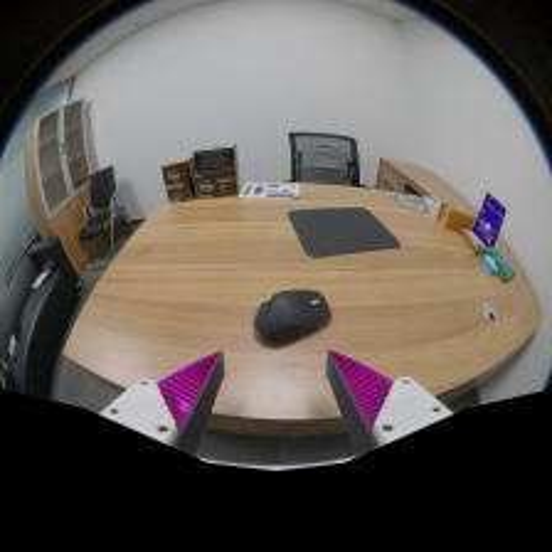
Along the camera's viewing axis, the dark mouse near column 289, row 316 is 0.287 m out.
The estimate for the length of the dark mouse near column 289, row 316 is 0.114 m.
The dark mouse near column 289, row 316 has a width of 0.070 m.
